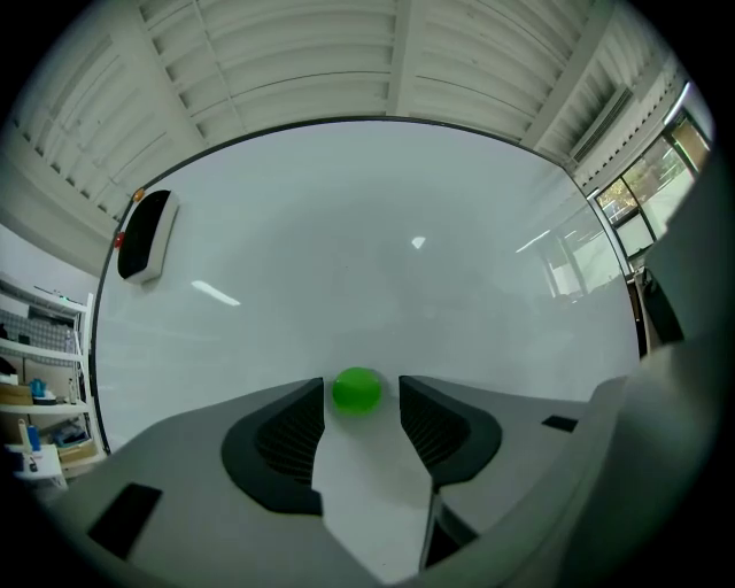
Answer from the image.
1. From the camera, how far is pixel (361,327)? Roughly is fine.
Approx. 12 cm
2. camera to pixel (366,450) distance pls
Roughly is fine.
Approx. 9 cm
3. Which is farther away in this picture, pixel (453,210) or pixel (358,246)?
Pixel (453,210)
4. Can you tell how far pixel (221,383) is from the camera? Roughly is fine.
Approx. 10 cm
